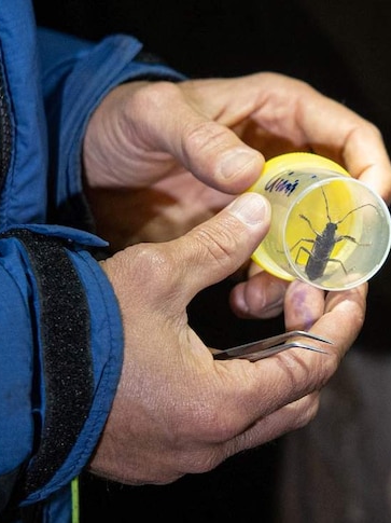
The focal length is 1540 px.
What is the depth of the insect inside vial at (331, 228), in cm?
58.9
